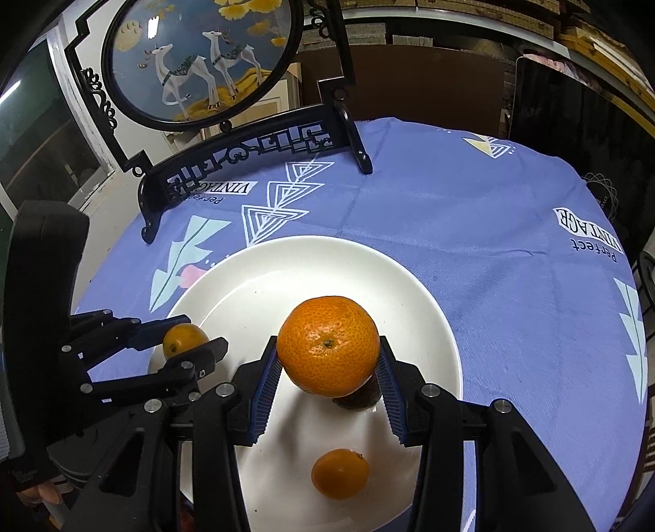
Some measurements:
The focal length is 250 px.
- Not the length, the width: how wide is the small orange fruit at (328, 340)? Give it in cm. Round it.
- About 4 centimetres
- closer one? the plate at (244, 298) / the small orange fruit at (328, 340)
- The small orange fruit
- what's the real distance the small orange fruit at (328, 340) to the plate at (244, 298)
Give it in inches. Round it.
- About 6 inches
